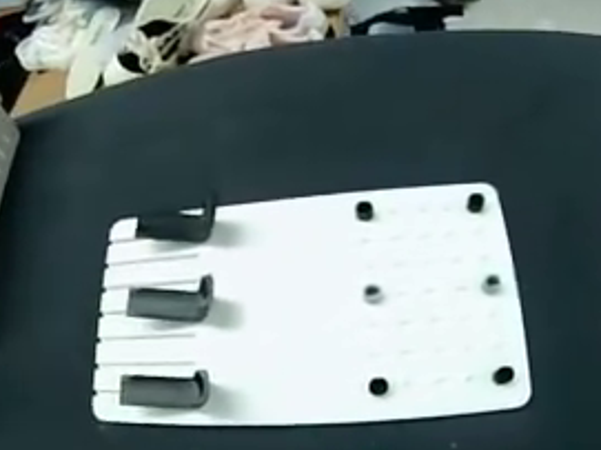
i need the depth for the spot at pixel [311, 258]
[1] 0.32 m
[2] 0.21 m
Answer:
[1] 0.32 m
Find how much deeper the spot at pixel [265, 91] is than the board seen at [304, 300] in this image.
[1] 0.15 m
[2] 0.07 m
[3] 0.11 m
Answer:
[3] 0.11 m
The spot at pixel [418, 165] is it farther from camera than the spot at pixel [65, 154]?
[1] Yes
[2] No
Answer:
[2] No
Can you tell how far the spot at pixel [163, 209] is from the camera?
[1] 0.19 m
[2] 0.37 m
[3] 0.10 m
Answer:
[2] 0.37 m
